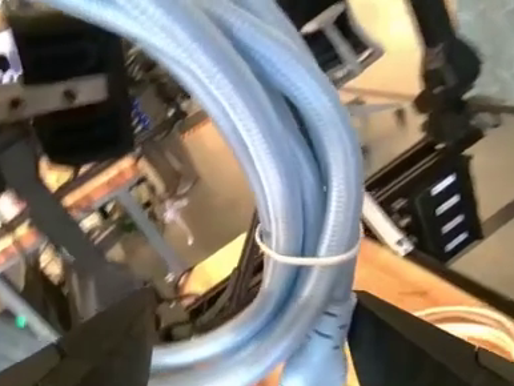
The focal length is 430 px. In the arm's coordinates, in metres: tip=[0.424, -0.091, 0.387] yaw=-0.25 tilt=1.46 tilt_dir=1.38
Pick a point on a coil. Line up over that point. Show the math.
Coil: pixel (306, 160)
Spot straight below the gripper: (254, 318)
Error right in the image ≈ 0.028 m
Error up in the image ≈ 0.004 m
Image right, in the arm's axes = (cos(yaw), sin(yaw)) = (cos(-0.25), sin(-0.25)) = (0.969, -0.247)
Image up, in the arm's axes = (-sin(yaw), cos(yaw)) = (0.247, 0.969)
Move = error right · image right + error up · image up = 0.028 · (0.969, -0.247) + 0.004 · (0.247, 0.969) = (0.028, -0.003) m
New position = tip + move = (0.424, -0.091) + (0.028, -0.003) = (0.452, -0.094) m
Length of the move = √(0.028² + (-0.003)²) = 0.028 m
Already lined up (within 0.02 m)? 0.028 ≥ 0.02, so no
